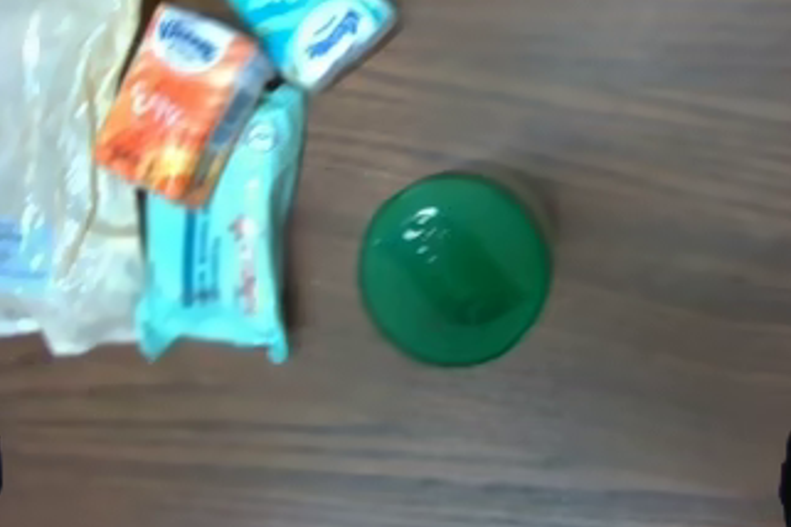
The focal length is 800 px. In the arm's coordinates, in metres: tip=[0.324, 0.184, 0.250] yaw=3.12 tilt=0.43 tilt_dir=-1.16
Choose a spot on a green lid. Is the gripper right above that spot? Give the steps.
Green lid: pixel (452, 269)
Where the gripper would land: (504, 253)
Gap right in the picture: about -0.017 m
Gap up in the picture: about -0.006 m
Picture right, in the arm's axes = (cos(yaw), sin(yaw)) = (cos(3.12), sin(3.12)) = (-1.000, 0.022)
Picture up, in the arm's axes = (-sin(yaw), cos(yaw)) = (-0.022, -1.000)
Move = gap right * picture right + gap up * picture up = -0.017 * (-1.000, 0.022) + (-0.006) * (-0.022, -1.000) = (0.017, 0.006) m
New position = tip + move = (0.324, 0.184) + (0.017, 0.006) = (0.341, 0.190) m
Length of the move = sqrt(0.017^2 + 0.006^2) = 0.018 m
Lined up (within 0.02 m)? 0.018 < 0.02, so yes
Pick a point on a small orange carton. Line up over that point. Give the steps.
Small orange carton: pixel (200, 70)
Where the gripper would land: (504, 253)
Gap right in the picture: about -0.128 m
Gap up in the picture: about 0.064 m
Picture right, in the arm's axes = (cos(yaw), sin(yaw)) = (cos(3.12), sin(3.12)) = (-1.000, 0.022)
Picture up, in the arm's axes = (-sin(yaw), cos(yaw)) = (-0.022, -1.000)
Move = gap right * picture right + gap up * picture up = -0.128 * (-1.000, 0.022) + 0.064 * (-0.022, -1.000) = (0.127, -0.067) m
New position = tip + move = (0.324, 0.184) + (0.127, -0.067) = (0.451, 0.117) m
Length of the move = sqrt(0.127^2 + (-0.067)^2) = 0.144 m
Lined up to begin with (within 0.02 m)? 0.144 >= 0.02, so no
